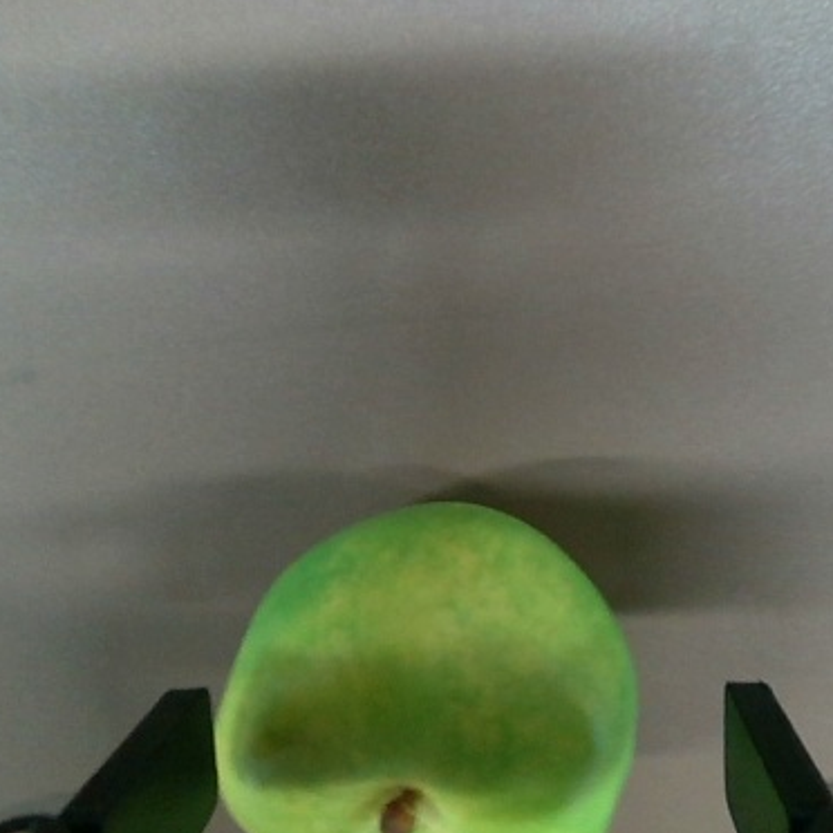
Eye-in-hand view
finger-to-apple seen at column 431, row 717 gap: 2 cm
